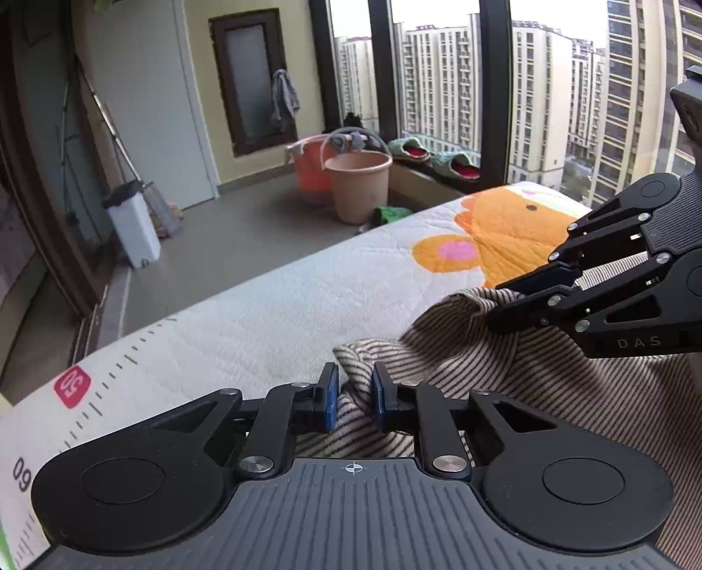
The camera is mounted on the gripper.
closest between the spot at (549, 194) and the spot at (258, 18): the spot at (549, 194)
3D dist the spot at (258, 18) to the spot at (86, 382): 223.2 cm
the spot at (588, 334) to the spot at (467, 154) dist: 126.2 cm
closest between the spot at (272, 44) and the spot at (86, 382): the spot at (86, 382)
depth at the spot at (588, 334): 12.5 cm
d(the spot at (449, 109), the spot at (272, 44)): 130.5 cm
